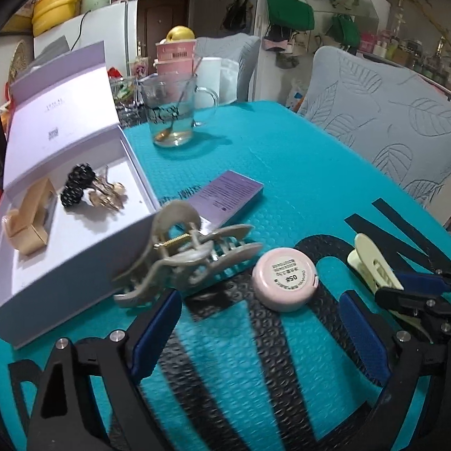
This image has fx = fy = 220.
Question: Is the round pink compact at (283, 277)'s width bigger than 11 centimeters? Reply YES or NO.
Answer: NO

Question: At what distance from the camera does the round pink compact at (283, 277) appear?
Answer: 0.155 meters

